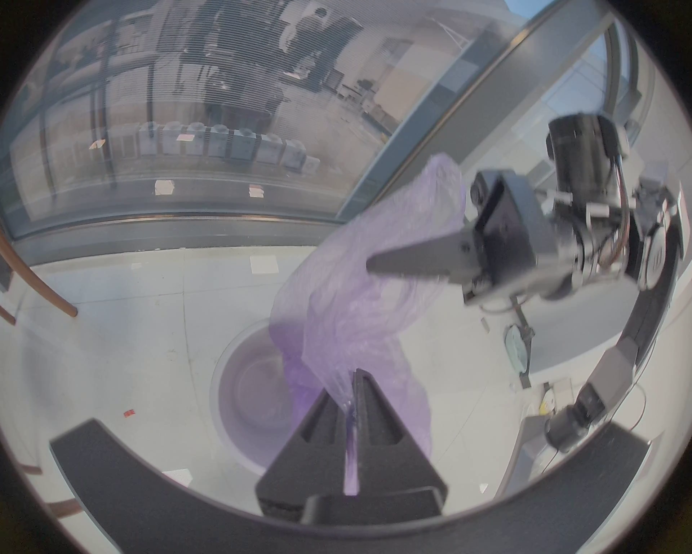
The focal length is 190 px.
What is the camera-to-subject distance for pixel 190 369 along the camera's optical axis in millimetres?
313

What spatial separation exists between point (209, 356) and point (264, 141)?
1.728 ft

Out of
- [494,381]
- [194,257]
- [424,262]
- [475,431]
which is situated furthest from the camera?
[494,381]

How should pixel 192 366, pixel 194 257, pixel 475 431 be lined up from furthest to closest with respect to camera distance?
pixel 475 431
pixel 194 257
pixel 192 366

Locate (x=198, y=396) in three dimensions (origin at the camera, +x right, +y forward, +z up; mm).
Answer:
(-320, 295, -258)

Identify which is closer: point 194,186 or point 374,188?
point 194,186

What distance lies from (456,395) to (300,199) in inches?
40.80

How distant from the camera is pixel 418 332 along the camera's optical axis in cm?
74.7

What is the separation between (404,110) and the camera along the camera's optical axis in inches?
15.94

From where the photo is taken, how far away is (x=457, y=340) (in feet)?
2.913

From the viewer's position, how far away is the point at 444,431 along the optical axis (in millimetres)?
559

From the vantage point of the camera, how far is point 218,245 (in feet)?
1.592

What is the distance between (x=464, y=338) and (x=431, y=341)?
0.351m

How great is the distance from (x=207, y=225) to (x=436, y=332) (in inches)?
39.06

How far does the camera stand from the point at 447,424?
1.919ft

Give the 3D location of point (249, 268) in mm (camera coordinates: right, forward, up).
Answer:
(-291, 528, 28)

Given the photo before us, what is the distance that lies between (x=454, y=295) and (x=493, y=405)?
75.0 cm

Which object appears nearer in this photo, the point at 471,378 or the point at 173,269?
the point at 173,269

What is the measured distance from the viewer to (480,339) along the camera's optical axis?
1.063 meters

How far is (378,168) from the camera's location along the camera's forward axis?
57.5 cm

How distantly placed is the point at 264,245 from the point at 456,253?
57.4 cm

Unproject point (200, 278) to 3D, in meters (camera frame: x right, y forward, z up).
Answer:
(-0.390, 0.426, -0.004)
